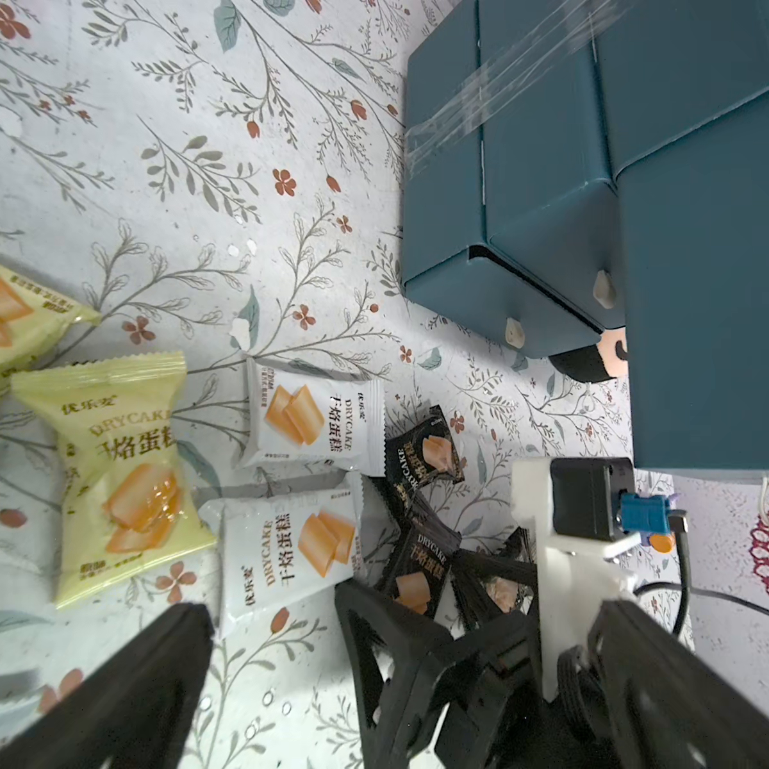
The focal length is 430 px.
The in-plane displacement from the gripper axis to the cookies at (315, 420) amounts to 5.2 centimetres to the left and 3.3 centimetres down.
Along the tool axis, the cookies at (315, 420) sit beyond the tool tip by 13.4 centimetres.
